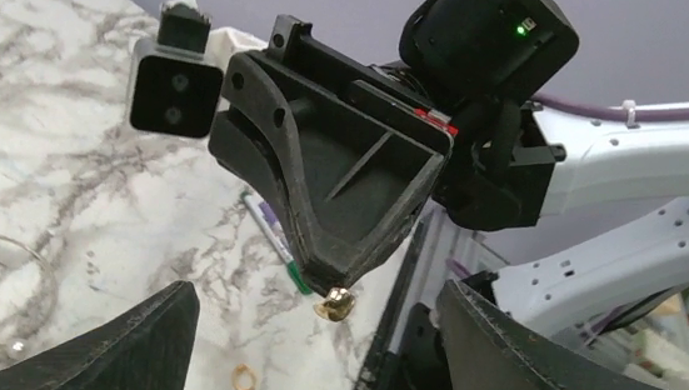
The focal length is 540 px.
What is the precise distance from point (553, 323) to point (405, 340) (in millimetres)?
191

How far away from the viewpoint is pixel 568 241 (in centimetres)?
78.8

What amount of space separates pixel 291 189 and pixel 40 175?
405 mm

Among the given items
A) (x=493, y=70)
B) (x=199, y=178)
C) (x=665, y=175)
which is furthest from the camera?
(x=199, y=178)

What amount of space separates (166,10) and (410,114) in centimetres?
12.9

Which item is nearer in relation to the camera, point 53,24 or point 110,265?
point 110,265

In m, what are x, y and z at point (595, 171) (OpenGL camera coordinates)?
(0.155, 0.014, -0.334)

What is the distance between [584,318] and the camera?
1.499 feet

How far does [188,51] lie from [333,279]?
0.16 m

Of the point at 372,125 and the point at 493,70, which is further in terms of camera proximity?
the point at 493,70

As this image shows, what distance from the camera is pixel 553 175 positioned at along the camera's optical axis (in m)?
0.33

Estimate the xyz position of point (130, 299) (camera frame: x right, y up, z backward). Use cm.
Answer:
(-18.6, -9.1, -46.5)

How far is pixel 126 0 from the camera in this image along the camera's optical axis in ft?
2.49

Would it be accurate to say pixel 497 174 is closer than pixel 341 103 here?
No

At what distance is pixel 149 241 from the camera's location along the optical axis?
0.52 metres

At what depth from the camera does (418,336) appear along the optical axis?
60.9 cm

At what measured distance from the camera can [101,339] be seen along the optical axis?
9.8cm

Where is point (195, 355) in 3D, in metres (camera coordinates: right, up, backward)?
(-0.129, -0.140, -0.463)

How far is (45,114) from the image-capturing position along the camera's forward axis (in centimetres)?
55.0

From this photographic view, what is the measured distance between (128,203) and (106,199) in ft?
0.07

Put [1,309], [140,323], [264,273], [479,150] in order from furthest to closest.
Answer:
[264,273] > [1,309] > [479,150] > [140,323]

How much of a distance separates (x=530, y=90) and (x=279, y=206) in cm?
16.6

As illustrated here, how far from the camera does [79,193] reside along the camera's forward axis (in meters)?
0.51
